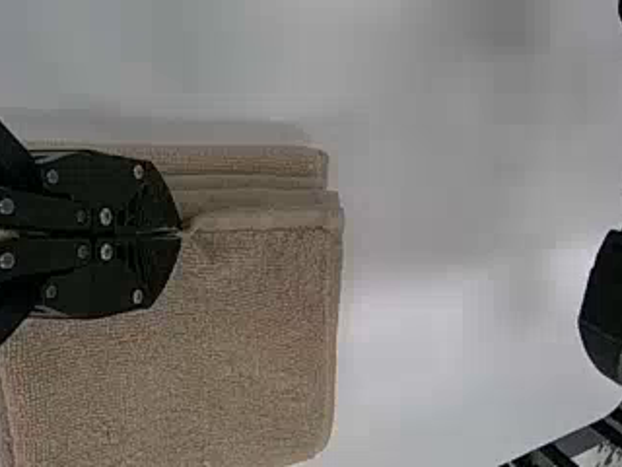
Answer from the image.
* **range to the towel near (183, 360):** 22 centimeters
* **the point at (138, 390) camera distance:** 22 centimeters
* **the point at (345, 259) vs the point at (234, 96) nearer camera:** The point at (234, 96)
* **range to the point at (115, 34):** 20 centimeters
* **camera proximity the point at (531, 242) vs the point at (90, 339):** The point at (90, 339)
